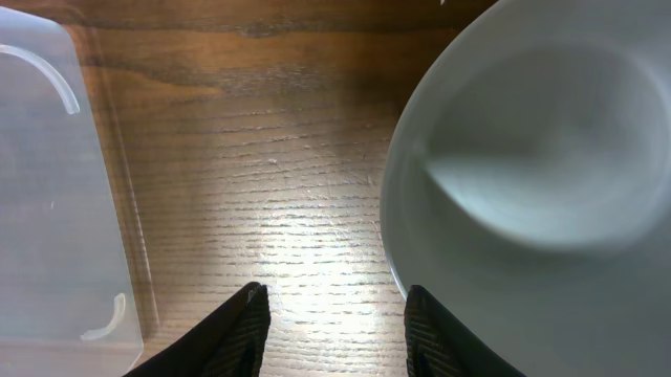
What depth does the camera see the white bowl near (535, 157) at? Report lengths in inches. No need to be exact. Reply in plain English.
The depth is 5 inches.
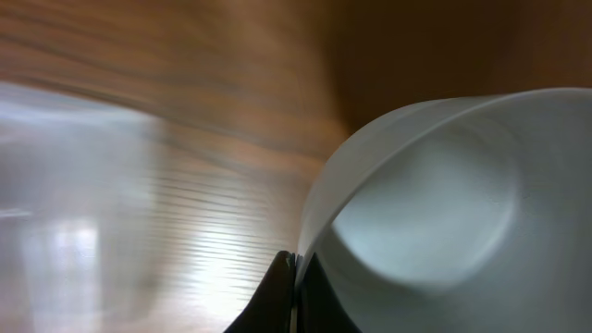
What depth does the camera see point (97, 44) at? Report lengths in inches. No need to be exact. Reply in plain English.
The depth is 7 inches.
